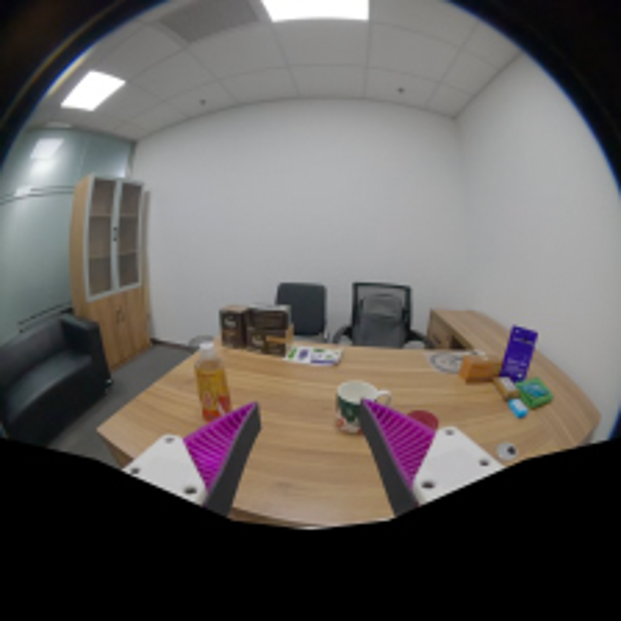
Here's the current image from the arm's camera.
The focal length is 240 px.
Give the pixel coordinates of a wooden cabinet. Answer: (112,256)
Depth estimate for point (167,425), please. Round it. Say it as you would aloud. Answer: forty-three centimetres
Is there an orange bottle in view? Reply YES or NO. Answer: YES
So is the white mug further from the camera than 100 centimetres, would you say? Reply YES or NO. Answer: NO
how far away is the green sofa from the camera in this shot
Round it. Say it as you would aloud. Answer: not found
